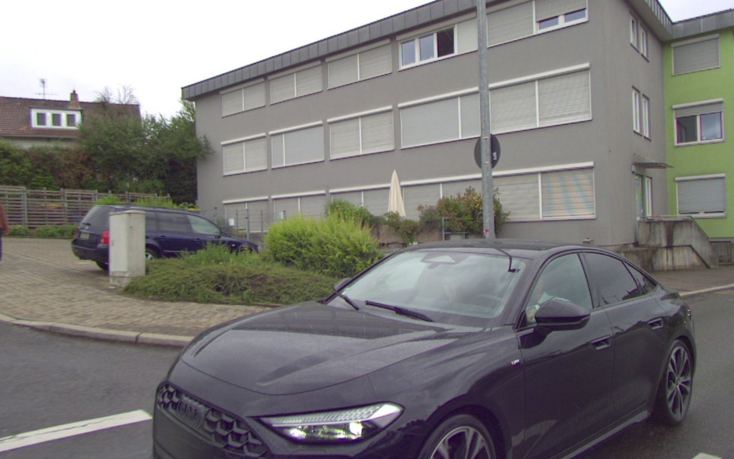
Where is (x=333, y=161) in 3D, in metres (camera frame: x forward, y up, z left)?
(26.10, 3.07, 1.61)

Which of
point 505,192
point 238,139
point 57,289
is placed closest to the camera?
point 57,289

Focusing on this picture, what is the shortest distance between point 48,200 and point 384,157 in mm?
17557

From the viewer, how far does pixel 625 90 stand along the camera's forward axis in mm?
20708

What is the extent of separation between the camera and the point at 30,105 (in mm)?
37098

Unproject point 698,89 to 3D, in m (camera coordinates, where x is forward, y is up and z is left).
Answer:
(26.25, 6.04, -14.84)

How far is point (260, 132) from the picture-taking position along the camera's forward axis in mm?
29143

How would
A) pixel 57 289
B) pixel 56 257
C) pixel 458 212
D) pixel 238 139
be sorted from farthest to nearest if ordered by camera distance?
pixel 238 139
pixel 458 212
pixel 56 257
pixel 57 289

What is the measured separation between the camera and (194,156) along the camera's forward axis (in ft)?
109

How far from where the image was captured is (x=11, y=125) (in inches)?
1443

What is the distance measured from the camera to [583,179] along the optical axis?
19.5m

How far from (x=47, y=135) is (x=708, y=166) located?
3873 cm

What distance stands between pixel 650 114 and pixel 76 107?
35660 millimetres

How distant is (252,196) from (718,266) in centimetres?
2111

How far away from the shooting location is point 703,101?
26.1 metres

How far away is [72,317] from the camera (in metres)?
7.47

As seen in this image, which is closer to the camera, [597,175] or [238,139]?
[597,175]

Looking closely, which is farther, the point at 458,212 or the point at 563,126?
the point at 563,126

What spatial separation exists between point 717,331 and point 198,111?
29213 millimetres

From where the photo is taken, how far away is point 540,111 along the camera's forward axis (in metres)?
20.3

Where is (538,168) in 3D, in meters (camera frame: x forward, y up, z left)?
(20.28, 2.09, -6.05)

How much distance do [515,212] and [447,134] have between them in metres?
4.10
